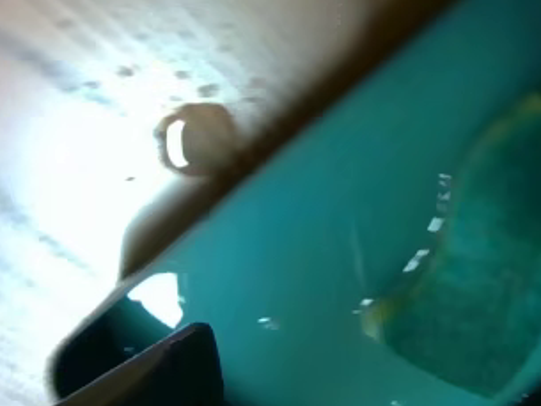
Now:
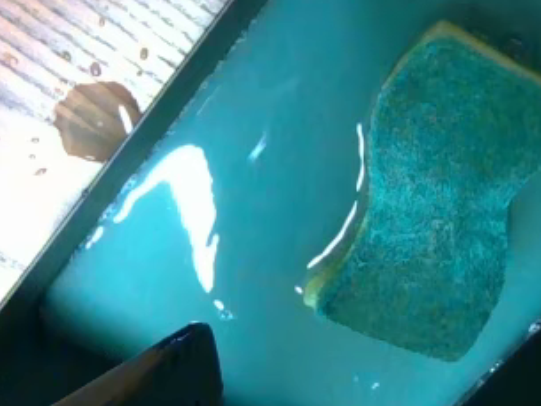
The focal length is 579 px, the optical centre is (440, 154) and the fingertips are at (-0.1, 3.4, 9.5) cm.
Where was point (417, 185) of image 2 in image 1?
[494, 237]
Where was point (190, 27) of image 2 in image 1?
[304, 65]
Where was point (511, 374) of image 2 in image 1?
out of view
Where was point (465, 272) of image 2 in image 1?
[518, 319]
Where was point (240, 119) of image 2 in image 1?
[342, 156]
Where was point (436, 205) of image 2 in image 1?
[508, 258]
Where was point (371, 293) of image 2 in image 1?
[431, 330]
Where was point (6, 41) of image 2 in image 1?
[127, 56]
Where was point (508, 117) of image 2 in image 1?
out of view
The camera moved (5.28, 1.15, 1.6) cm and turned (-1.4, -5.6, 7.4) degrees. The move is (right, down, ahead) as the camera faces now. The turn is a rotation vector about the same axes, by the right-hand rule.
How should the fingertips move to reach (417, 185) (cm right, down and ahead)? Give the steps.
Same point in image 1: (494, 237)
Lens distortion: small
Corrected for the turn = (494, 237) rotated by (1.4, 5.6, -7.4) degrees = (561, 212)
Disparity in x = 561 − 417 = 144 px
Pixels from centre = 561 − 440 = 121 px
Depth = (focal length × move right − pixels from centre × move ahead) / disparity = (579 × 5.28 − 121 × 1.6) / 144 = (3057.12 − 193.6) / 144 = 2863.52 / 144 = 19.9 cm
Right of the camera = (x − centre x) × depth / focal length = (417 − 440) × 19.9 / 579 = -0.8 cm
Down from the camera = (y − centre y) × depth / focal length = (185 − 154) × 19.9 / 579 = 1.1 cm
From the fingertips = (right, down, depth) − fingertips = (-0.8, 1.1, 19.9) − (-0.1, 3.4, 9.5) = (-0.7, -2.3, 10.4) cm
If I closed now, would that point be between the fingertips? no
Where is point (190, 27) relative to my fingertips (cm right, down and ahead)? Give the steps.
Same point in image 1: (304, 65)
Lens distortion: small
Corrected for the turn = (304, 65) rotated by (1.4, 5.6, -7.4) degrees = (351, 67)
Disparity in x = 351 − 190 = 161 px
Pixels from centre = 351 − 440 = -89 px
Depth = (focal length × move right − pixels from centre × move ahead) / disparity = (579 × 5.28 − (-89) × 1.6) / 161 = (3057.12 − (-142.4)) / 161 = 3199.52 / 161 = 19.9 cm
Right of the camera = (x − centre x) × depth / focal length = (190 − 440) × 19.9 / 579 = -8.6 cm
Down from the camera = (y − centre y) × depth / focal length = (27 − 154) × 19.9 / 579 = -4.4 cm
From the fingertips = (right, down, depth) − fingertips = (-8.6, -4.4, 19.9) − (-0.1, 3.4, 9.5) = (-8.5, -7.8, 10.4) cm
If I closed now, would that point be between the fingertips? no
